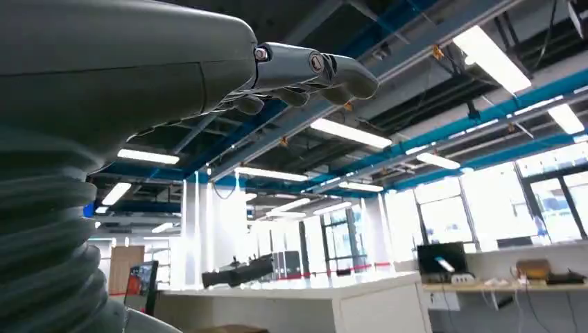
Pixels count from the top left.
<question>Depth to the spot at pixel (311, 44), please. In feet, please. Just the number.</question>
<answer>8.7</answer>
